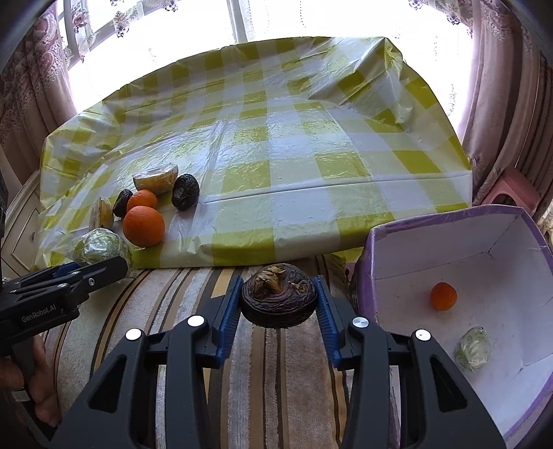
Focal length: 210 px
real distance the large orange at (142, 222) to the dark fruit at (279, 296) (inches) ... 6
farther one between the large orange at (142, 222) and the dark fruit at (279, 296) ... large orange
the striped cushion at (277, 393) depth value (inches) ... 4
